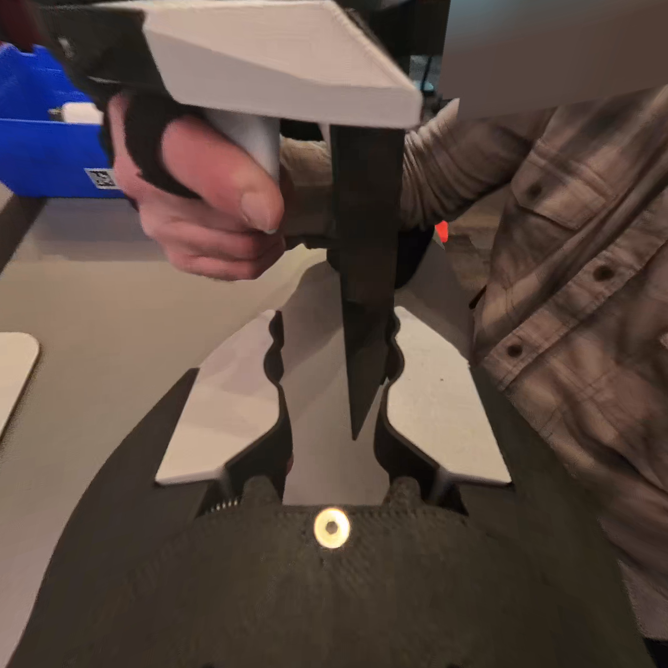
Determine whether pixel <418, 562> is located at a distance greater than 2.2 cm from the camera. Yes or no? Yes
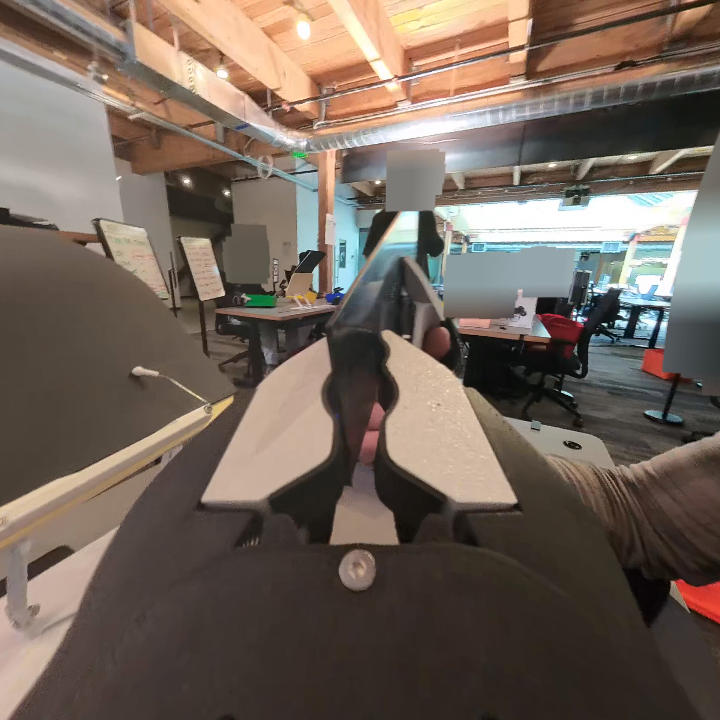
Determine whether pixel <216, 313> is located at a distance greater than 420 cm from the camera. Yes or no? No
